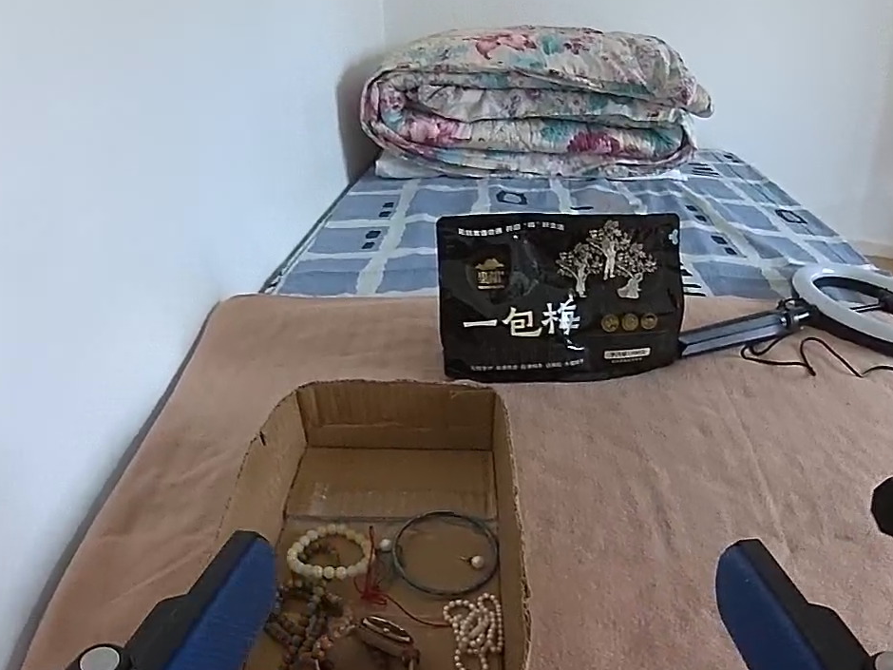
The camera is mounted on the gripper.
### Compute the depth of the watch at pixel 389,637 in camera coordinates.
approximately 0.299m

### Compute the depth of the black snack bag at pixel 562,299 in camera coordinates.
approximately 0.541m

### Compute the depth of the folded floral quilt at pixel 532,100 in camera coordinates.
approximately 1.121m

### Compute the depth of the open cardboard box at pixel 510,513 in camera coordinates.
approximately 0.354m

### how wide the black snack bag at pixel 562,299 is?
approximately 0.155m

